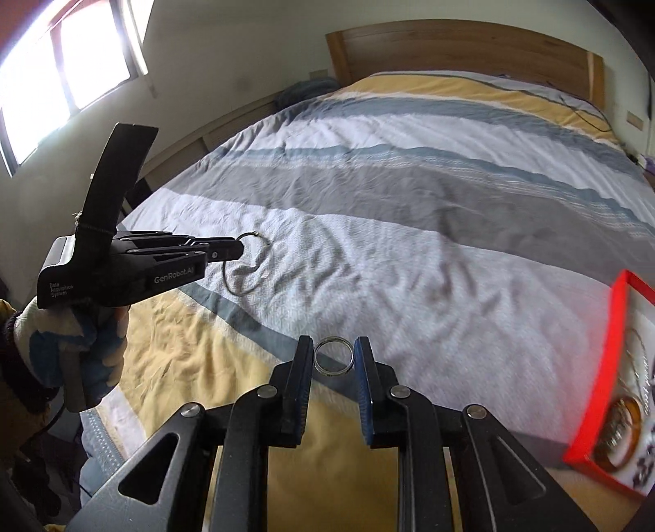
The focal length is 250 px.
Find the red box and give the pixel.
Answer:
(606, 368)

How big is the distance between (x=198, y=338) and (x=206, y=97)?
63.37 inches

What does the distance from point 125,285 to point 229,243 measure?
112 millimetres

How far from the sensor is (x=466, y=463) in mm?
49

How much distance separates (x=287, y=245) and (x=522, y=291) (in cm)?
28.2

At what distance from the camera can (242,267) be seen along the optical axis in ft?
1.044

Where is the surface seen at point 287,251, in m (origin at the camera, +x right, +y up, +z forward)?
(-0.058, 0.034, 0.314)

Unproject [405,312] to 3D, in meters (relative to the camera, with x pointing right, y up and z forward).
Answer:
(0.065, -0.030, 0.223)

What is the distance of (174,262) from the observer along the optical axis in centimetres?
12.2

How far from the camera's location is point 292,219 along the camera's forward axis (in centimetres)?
35.8

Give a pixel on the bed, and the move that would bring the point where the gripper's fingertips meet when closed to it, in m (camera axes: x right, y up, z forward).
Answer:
[409, 213], offset (0.097, 0.121, 0.178)

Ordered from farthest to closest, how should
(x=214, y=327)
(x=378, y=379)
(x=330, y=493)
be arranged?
(x=214, y=327) > (x=330, y=493) > (x=378, y=379)

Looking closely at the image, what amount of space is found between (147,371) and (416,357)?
1.014 ft

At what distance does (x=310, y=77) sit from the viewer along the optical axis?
1525 millimetres

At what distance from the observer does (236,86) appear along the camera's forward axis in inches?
48.92

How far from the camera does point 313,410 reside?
0.179m

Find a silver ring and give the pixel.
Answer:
(334, 356)

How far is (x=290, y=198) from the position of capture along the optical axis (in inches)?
16.27

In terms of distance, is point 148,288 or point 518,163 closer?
point 148,288

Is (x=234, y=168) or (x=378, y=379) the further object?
(x=234, y=168)
